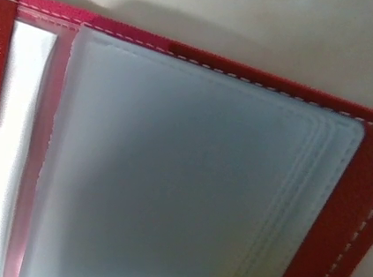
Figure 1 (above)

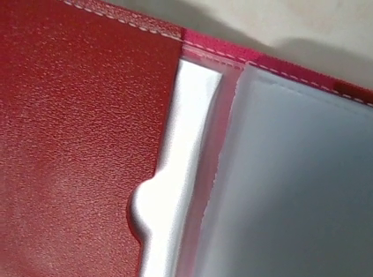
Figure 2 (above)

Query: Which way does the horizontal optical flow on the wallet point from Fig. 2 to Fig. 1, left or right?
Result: left
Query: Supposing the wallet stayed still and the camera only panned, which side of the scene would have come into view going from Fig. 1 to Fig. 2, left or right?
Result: left
